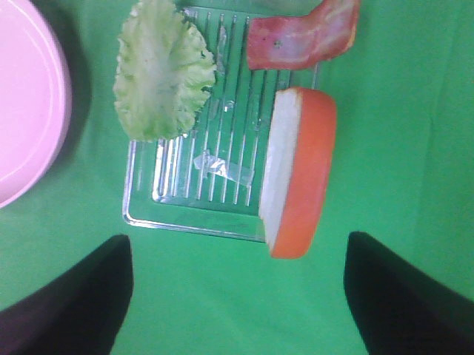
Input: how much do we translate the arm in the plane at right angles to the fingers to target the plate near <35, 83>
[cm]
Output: Move 16.0cm to the left and 2.5cm up to align with the plate near <35, 83>.
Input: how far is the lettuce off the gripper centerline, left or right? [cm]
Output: Close to 5.5cm to the left.
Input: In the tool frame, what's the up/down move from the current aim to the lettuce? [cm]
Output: Approximately 3.0cm up.
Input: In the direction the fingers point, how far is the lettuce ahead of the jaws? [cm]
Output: It's 21.1cm.
